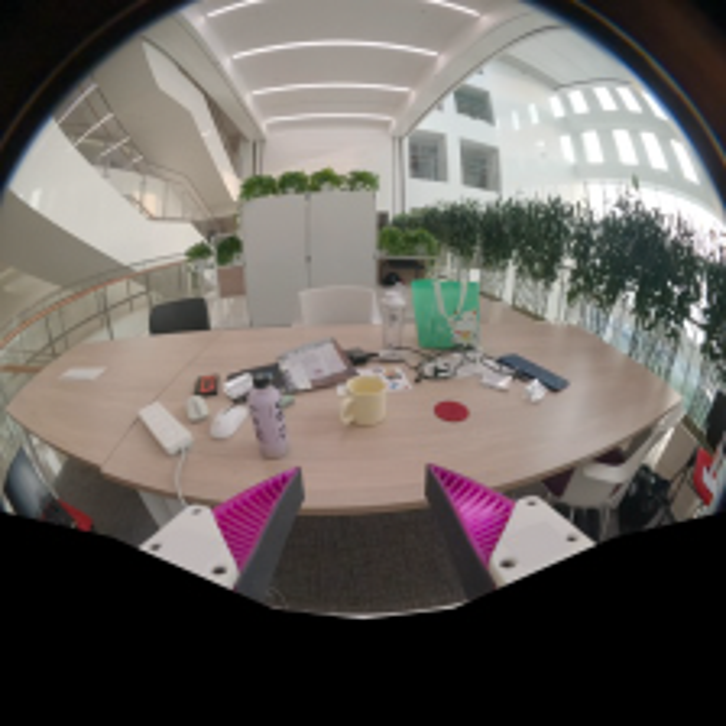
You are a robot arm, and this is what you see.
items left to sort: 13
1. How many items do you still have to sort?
13 items
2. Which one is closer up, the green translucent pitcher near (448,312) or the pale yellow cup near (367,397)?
the pale yellow cup
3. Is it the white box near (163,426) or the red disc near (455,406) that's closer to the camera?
the white box
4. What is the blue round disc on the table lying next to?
The round disc is red, not blue; it's near the mug.
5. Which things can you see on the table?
A mug, a bottle, a power strip, a green bag, papers, cables and a red disc.
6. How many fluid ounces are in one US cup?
8 fluid ounces
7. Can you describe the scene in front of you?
I'm facing a pale wooden table with a cluster of everyday items on it, including drinkware, papers, cables and a bag. Around it is a bright, modern indoor space with chairs, a tall cabinet, rows of green plants and strip lights on the ceiling. My two gripper fingers, with bright magenta ribbed insides, are at the bottom of the view.
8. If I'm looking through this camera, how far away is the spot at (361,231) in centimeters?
302.3 centimetres
